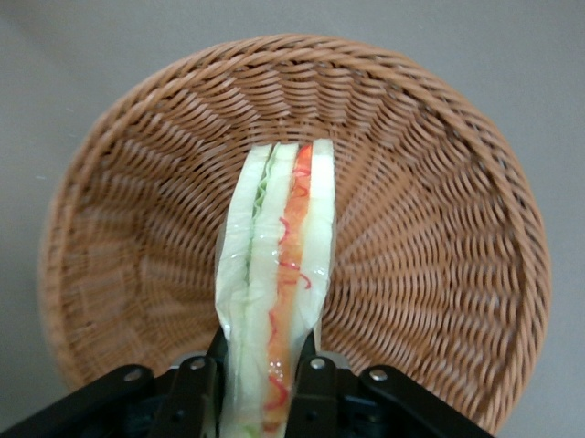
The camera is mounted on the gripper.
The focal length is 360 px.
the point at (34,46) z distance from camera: 0.242 meters
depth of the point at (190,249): 0.244 meters
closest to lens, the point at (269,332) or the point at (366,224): The point at (269,332)
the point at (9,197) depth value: 0.255 meters
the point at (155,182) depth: 0.236 meters
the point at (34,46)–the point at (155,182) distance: 0.127 meters
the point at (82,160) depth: 0.198 meters
